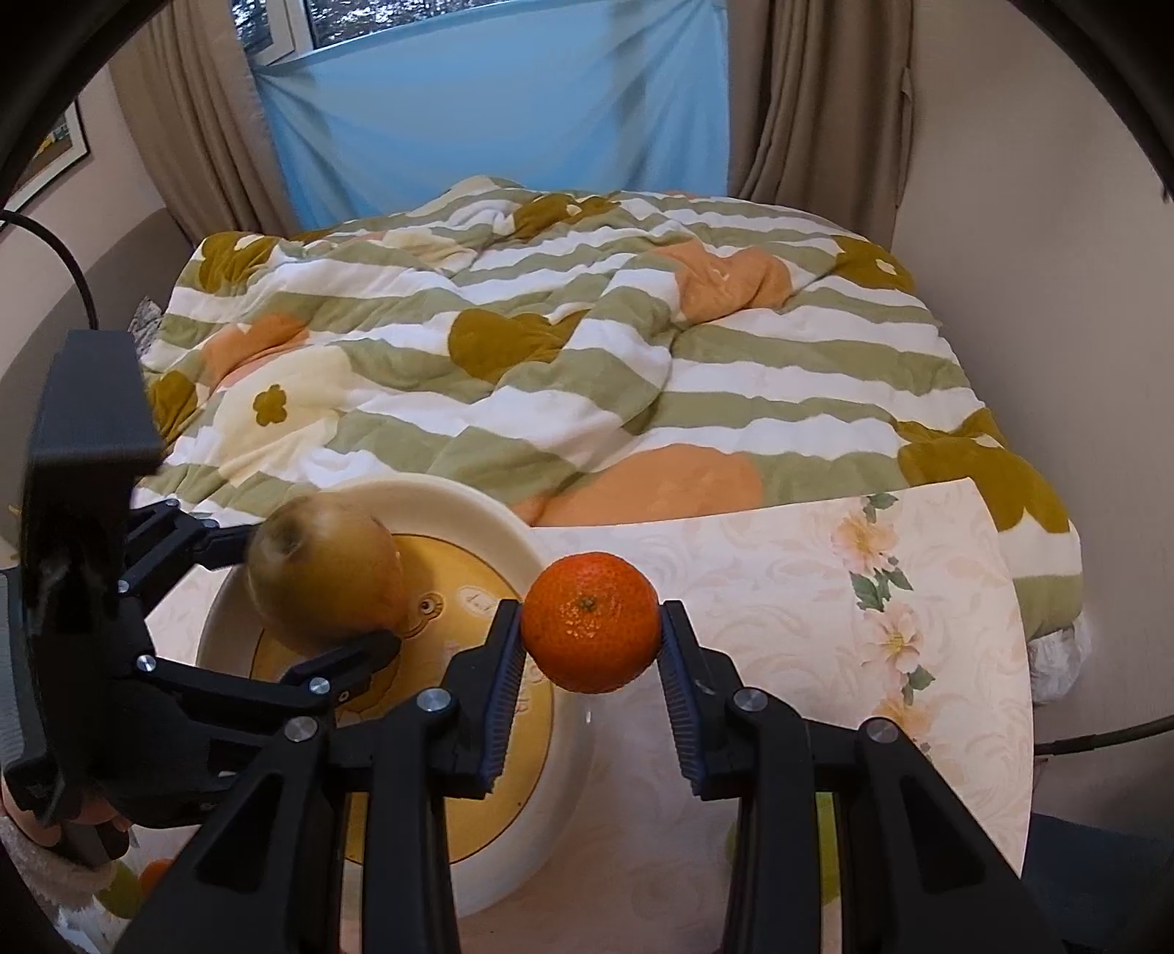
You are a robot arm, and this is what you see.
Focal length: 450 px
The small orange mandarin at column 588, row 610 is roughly 1.4 in across.
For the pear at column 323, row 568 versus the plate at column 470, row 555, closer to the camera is the pear.
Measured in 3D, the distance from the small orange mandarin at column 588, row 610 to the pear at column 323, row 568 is 4.3 in.
